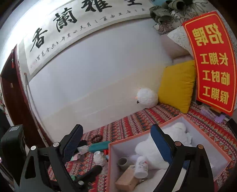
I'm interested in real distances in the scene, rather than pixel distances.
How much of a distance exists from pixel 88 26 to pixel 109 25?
7.74 inches

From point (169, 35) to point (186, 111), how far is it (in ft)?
1.902

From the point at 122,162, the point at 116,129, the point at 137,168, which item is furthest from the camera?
the point at 116,129

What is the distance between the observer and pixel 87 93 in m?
0.793

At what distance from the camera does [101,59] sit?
2.416 feet

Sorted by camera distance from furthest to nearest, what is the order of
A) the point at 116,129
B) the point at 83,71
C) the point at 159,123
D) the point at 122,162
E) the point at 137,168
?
the point at 83,71 → the point at 116,129 → the point at 159,123 → the point at 122,162 → the point at 137,168

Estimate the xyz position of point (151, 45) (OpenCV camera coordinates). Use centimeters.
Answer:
(32.9, -51.7, 71.6)

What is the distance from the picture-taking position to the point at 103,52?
2.373ft

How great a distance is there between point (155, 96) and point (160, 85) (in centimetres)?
14.7

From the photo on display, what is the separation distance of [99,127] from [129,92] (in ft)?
1.420

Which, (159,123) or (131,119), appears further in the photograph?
(131,119)

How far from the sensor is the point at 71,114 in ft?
2.724

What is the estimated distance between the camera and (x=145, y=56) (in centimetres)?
73.8

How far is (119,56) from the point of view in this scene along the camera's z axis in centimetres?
73.4

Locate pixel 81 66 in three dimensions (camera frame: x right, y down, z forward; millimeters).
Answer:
(-307, -302, 742)

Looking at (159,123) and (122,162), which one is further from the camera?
(159,123)

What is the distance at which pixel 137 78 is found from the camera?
778mm

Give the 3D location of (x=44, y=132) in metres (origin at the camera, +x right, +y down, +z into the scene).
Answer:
(-0.936, 0.412, 0.882)

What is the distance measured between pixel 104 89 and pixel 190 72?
2.288 ft

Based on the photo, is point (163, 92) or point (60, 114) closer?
point (163, 92)

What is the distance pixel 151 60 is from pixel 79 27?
0.775 meters

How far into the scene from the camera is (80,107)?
818 millimetres

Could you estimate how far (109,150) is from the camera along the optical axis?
32.4 cm
